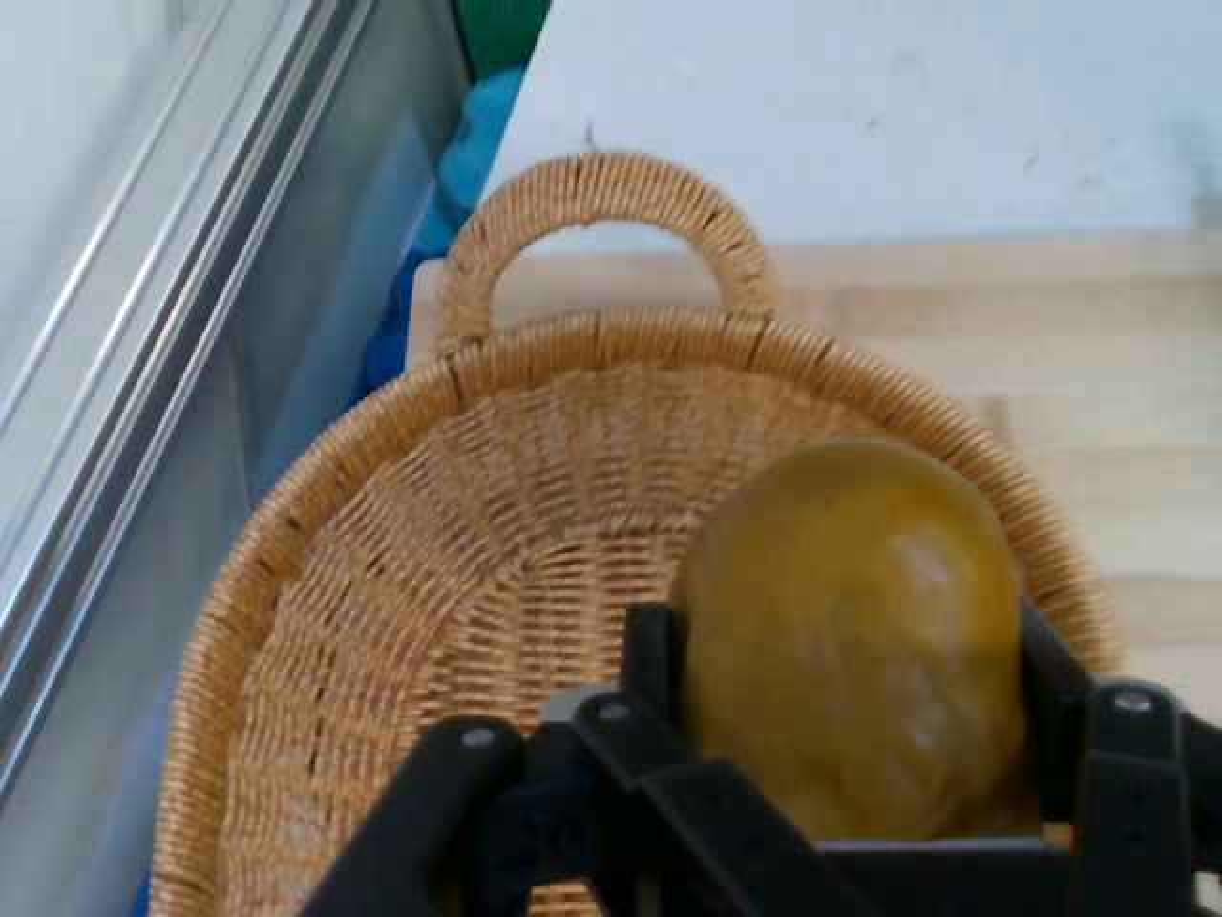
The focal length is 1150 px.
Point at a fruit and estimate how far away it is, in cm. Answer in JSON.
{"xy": [860, 631], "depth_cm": 15.3}
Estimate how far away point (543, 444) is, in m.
0.40
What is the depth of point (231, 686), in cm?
34.1
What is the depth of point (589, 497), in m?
0.41
